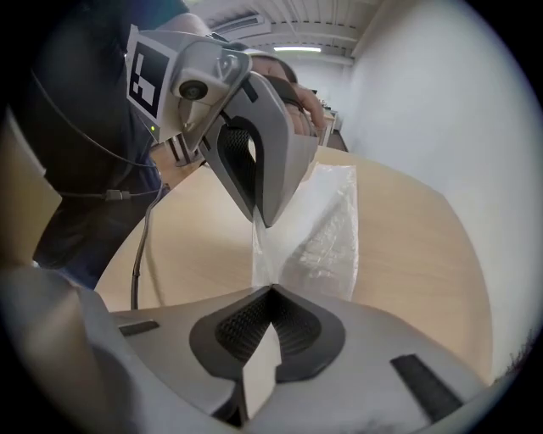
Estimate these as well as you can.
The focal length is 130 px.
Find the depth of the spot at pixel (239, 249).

16.7 centimetres.

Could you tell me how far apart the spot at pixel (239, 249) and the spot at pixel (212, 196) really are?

13.3 centimetres.

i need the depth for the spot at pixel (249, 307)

6.3 centimetres.

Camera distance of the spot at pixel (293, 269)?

14.3 centimetres.

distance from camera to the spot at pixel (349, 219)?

20.5 centimetres.

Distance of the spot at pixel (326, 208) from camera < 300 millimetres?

Yes.

